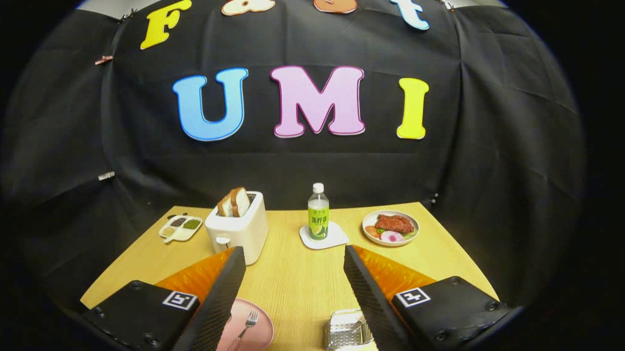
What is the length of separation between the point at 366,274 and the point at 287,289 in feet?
1.326

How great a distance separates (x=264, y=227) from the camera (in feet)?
1.994

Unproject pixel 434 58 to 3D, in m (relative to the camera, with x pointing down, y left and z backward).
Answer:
(-0.633, -0.605, -0.685)

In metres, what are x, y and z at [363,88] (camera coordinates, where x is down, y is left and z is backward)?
(-0.389, -0.208, -0.721)

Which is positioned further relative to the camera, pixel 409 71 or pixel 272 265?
pixel 409 71

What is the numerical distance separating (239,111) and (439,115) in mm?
896

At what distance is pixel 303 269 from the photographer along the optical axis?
0.483 m

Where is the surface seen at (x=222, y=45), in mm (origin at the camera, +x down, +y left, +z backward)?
(-596, 346, -590)

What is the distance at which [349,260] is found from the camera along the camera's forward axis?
5.21 inches

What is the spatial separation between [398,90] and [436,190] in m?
0.618

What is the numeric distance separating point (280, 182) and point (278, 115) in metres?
0.311

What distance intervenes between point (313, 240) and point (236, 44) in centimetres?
86.8

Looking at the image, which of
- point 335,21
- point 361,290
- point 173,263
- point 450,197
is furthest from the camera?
point 450,197

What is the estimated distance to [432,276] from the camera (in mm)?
397

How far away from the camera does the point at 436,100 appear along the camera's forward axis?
76.4 cm

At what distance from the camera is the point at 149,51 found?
0.530 meters

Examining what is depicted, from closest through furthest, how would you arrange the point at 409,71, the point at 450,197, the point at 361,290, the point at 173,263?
the point at 361,290 < the point at 173,263 < the point at 409,71 < the point at 450,197

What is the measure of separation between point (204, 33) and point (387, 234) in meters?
1.128

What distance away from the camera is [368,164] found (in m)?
0.840

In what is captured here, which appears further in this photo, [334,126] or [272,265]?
[334,126]

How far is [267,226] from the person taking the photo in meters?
0.643

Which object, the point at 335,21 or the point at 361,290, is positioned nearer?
the point at 361,290

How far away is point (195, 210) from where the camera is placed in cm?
78.4
